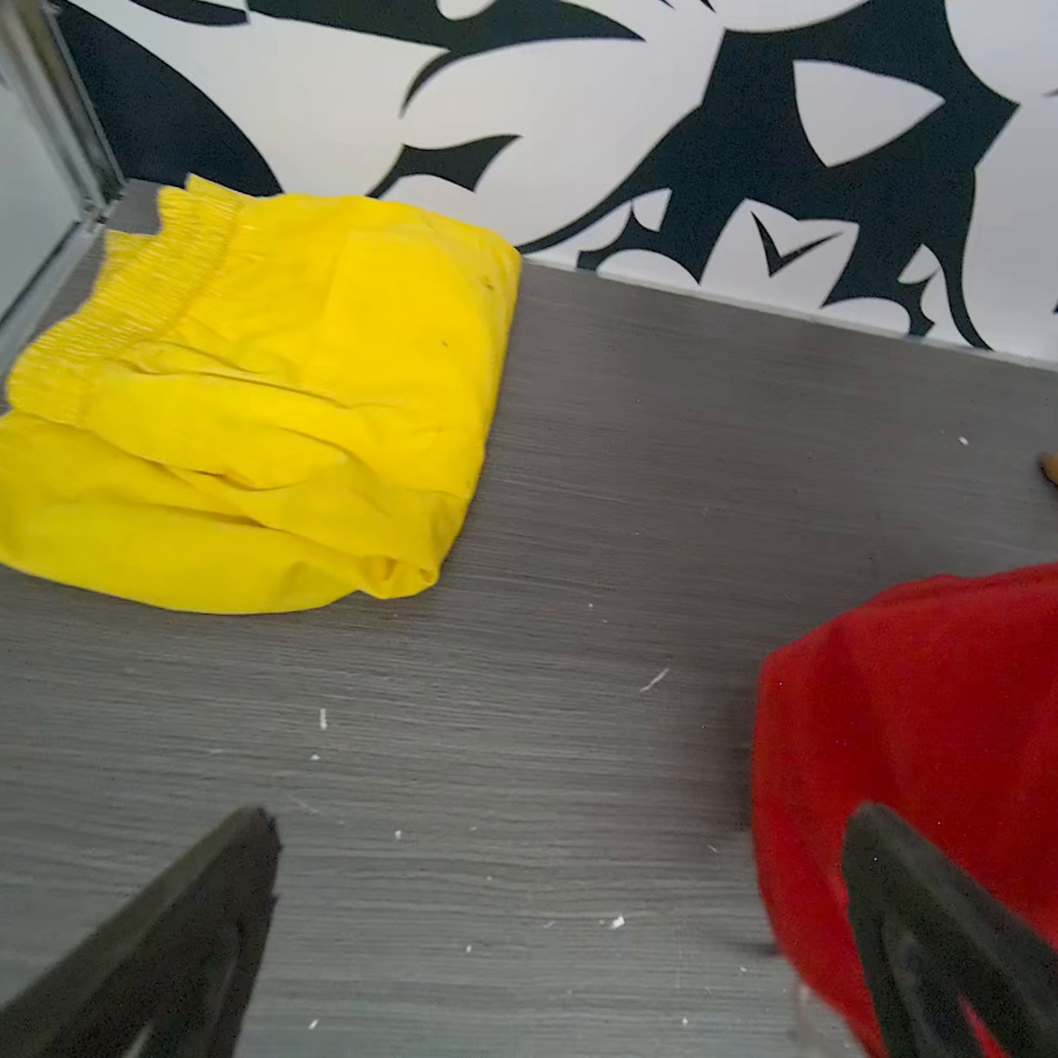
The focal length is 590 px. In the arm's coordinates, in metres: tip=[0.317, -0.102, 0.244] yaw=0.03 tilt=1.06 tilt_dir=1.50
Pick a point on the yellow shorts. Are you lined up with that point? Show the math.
Yellow shorts: pixel (253, 430)
Where the gripper would land if lowered straight down: (455, 908)
Gap right in the image ≈ -0.135 m
Gap up in the image ≈ 0.220 m
Image right, in the arm's axes = (cos(yaw), sin(yaw)) = (cos(0.03), sin(0.03)) = (1.000, 0.030)
Image up, in the arm's axes = (-sin(yaw), cos(yaw)) = (-0.030, 1.000)
Move = gap right × image right + gap up × image up = -0.135 × (1.000, 0.030) + 0.220 × (-0.030, 1.000) = (-0.142, 0.216) m
Goal = tip + move = (0.317, -0.102) + (-0.142, 0.216) = (0.175, 0.114) m
Distance to move = √((-0.142)² + 0.216²) = 0.258 m
Lined up (within 0.02 m)? 0.258 ≥ 0.02, so no
